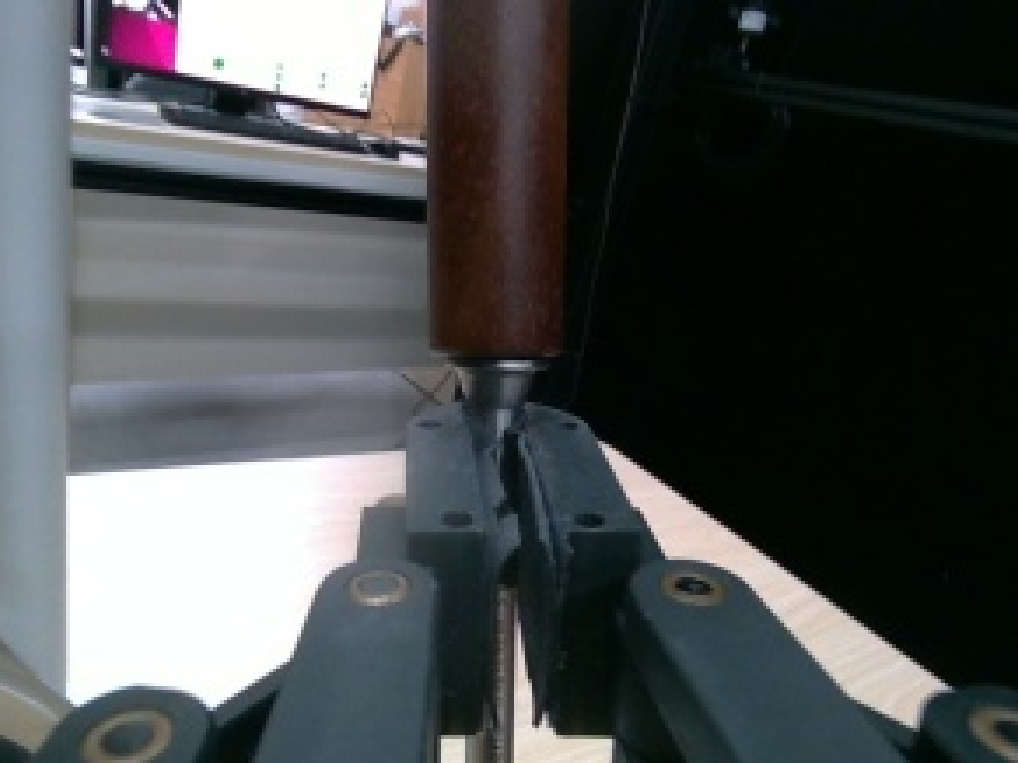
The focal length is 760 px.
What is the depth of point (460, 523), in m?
0.084
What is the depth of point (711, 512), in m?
1.432
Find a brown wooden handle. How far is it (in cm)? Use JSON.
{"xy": [498, 40], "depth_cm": 9.4}
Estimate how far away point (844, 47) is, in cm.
115.8
